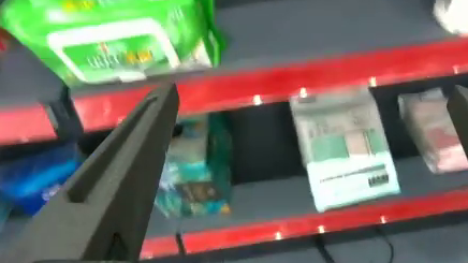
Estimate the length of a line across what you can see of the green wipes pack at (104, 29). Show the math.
Real size ≈ 21.1 cm
Edge pixels: (24, 44), (213, 11)
Size in the image = sqrt((213 - 24)^2 + (44 - 11)^2) = 192 px
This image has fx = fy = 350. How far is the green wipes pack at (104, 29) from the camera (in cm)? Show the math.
Depth = focal length * real size / size in the image = 350 * 21.1 / 192 = 38.5 cm
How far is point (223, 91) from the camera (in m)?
0.439
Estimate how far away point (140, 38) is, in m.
0.378
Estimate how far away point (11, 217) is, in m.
0.884
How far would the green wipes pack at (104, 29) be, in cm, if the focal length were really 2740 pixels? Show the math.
Depth = focal length * real size / size in the image = 2740 * 21.1 / 192 = 301.1 cm
